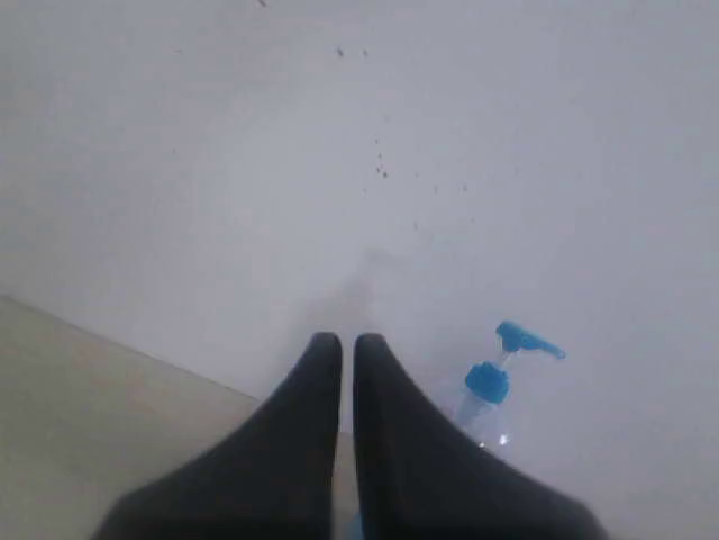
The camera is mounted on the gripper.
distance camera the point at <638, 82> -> 21.0 inches.
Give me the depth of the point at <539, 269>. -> 23.6 inches.
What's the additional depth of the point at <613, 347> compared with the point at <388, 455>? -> 21.5 inches.
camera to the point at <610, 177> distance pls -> 22.5 inches.
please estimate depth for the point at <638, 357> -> 24.5 inches.
